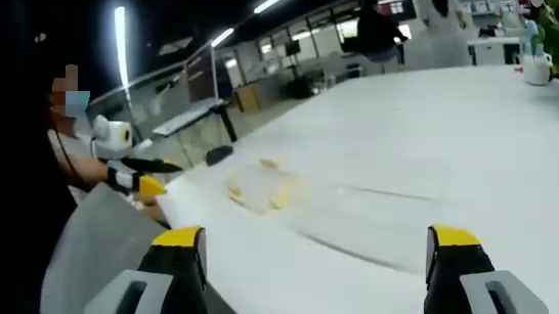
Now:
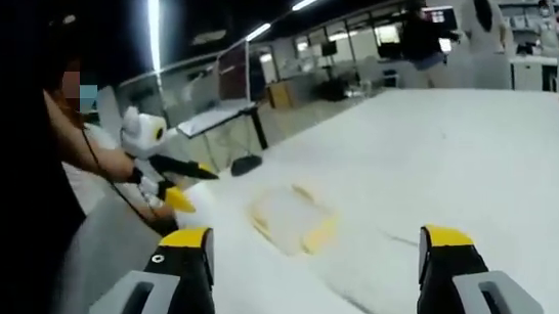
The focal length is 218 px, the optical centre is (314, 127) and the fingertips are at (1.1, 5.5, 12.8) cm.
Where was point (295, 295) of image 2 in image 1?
[268, 242]
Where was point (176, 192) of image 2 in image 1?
[150, 179]
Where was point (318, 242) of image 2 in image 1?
[287, 200]
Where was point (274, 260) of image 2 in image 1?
[248, 219]
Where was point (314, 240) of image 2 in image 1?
[283, 199]
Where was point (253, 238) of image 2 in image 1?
[228, 206]
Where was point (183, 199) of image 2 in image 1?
[158, 184]
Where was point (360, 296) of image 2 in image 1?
[327, 236]
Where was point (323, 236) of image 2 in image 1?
[291, 195]
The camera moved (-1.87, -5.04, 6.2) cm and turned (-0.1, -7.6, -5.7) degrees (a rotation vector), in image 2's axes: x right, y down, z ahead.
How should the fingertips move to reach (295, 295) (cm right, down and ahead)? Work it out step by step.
Same point in image 1: (268, 242)
Lens distortion: too large to triangulate
Depth ≈ 19.9 cm
Right of the camera ≈ -2.3 cm
Down from the camera ≈ 19.7 cm
Offset = (right, down, depth) - fingertips = (-2.3, 19.7, 19.9) - (1.1, 5.5, 12.8) = (-3.4, 14.2, 7.1) cm
Would closing now pinch that exact spot? no
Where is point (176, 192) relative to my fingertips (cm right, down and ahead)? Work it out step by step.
Same point in image 1: (150, 179)
Lens distortion: too large to triangulate
Depth ≈ 25.2 cm
Right of the camera ≈ -19.5 cm
Down from the camera ≈ 9.2 cm
Offset = (right, down, depth) - fingertips = (-19.5, 9.2, 25.2) - (1.1, 5.5, 12.8) = (-20.6, 3.7, 12.4) cm
Would closing now pinch that exact spot? no
